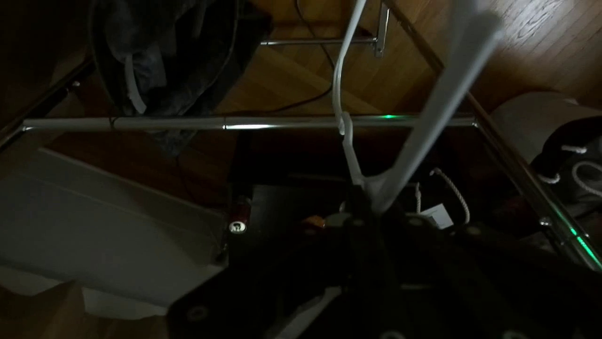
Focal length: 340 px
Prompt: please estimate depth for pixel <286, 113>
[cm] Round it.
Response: 145 centimeters

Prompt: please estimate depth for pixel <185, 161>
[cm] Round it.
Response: 160 centimeters

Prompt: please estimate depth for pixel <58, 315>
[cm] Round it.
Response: 92 centimeters

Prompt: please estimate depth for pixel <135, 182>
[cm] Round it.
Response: 166 centimeters

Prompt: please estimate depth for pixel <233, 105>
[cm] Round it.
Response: 142 centimeters

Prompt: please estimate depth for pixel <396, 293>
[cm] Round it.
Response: 8 centimeters

